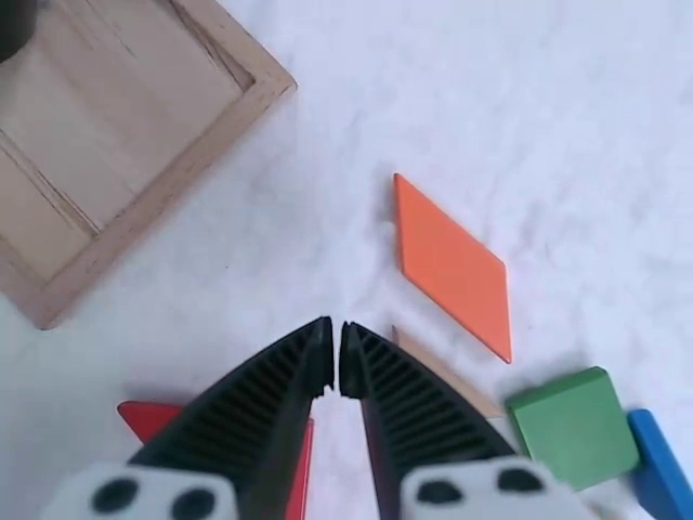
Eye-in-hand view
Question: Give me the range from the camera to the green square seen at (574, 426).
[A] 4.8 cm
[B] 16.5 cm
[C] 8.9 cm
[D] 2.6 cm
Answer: B

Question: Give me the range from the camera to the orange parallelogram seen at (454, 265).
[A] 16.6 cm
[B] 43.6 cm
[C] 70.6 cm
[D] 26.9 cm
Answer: A

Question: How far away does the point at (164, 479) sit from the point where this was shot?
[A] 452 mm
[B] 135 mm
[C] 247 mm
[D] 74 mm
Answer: D

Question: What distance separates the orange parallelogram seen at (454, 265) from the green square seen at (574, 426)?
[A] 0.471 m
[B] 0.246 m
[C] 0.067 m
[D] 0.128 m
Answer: C

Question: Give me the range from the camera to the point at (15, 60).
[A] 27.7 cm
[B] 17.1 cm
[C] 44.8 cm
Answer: B

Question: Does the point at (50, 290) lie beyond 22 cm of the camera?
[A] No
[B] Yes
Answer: A

